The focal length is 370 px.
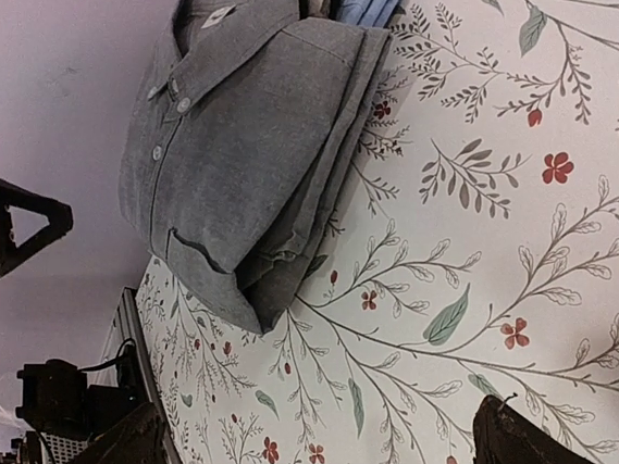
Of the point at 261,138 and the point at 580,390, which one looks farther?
the point at 261,138

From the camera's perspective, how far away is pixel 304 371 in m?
0.230

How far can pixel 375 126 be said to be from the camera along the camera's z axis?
0.241 meters

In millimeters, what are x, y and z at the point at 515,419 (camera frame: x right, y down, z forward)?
(50, 46, 73)

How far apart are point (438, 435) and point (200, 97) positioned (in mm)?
250

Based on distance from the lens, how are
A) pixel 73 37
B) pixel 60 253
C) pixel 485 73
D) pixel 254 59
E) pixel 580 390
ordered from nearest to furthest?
1. pixel 580 390
2. pixel 485 73
3. pixel 254 59
4. pixel 73 37
5. pixel 60 253

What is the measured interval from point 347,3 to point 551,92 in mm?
166

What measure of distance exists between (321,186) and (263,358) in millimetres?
135

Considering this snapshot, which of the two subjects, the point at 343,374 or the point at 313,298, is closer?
the point at 343,374

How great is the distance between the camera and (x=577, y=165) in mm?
138

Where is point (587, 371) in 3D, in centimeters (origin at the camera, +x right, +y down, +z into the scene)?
(11.3, 5.6, 11.4)

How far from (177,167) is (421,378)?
208mm

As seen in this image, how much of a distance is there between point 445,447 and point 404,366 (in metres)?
0.048

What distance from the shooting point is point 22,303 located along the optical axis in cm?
47.2

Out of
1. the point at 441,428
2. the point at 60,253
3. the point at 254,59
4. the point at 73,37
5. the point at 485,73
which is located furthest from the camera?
the point at 60,253

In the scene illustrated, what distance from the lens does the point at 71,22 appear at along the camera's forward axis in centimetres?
34.0

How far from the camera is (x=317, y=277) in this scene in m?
0.245

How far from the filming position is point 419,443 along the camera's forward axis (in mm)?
159

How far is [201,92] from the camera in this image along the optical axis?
0.777ft

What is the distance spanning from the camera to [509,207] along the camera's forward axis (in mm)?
160

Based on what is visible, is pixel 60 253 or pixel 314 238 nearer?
pixel 314 238

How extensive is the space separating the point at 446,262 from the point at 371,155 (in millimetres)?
93

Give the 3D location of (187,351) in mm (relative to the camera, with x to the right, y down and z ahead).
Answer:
(-124, 121, 350)
